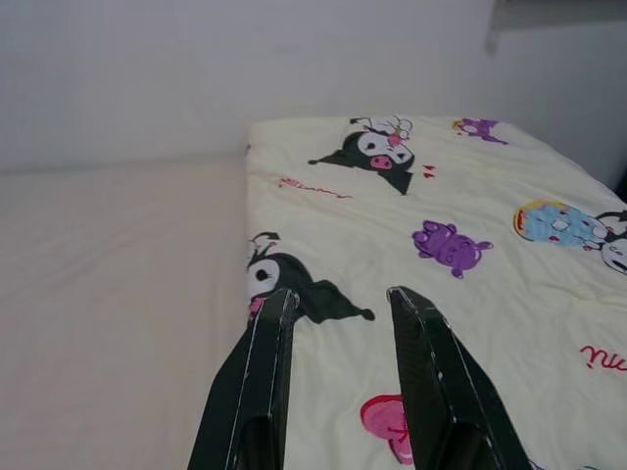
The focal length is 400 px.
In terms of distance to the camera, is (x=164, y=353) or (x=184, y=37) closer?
(x=164, y=353)

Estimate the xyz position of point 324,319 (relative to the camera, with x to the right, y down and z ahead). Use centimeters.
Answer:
(1.3, 10.9, 51.6)

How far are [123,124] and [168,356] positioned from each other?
1.931ft

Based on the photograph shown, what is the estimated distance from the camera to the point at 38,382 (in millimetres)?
510

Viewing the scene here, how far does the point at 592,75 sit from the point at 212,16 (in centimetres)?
91.8

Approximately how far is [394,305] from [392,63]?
90.2 centimetres

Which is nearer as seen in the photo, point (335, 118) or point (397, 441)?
point (397, 441)

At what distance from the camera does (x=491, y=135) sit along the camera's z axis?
87.1 centimetres

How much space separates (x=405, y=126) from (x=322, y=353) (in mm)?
602

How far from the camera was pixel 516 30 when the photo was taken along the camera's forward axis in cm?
90.4

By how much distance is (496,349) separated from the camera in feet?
1.606

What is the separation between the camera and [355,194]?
74.3 cm

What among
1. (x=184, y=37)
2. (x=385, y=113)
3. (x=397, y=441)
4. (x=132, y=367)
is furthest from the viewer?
(x=385, y=113)

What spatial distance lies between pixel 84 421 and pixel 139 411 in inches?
2.43

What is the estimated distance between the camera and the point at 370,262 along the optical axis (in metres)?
0.605

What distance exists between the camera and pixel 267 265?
59.1 centimetres

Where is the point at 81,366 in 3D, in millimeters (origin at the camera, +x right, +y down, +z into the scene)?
(-306, 174, 527)

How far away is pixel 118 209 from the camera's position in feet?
2.665

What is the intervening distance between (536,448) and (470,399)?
1.364 feet

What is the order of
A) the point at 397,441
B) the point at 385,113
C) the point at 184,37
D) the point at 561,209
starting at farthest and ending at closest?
the point at 385,113
the point at 184,37
the point at 561,209
the point at 397,441

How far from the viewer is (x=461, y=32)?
2.920 ft

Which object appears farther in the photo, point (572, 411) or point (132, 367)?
point (132, 367)

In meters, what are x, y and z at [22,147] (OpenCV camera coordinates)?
(-0.650, -0.194, 0.894)
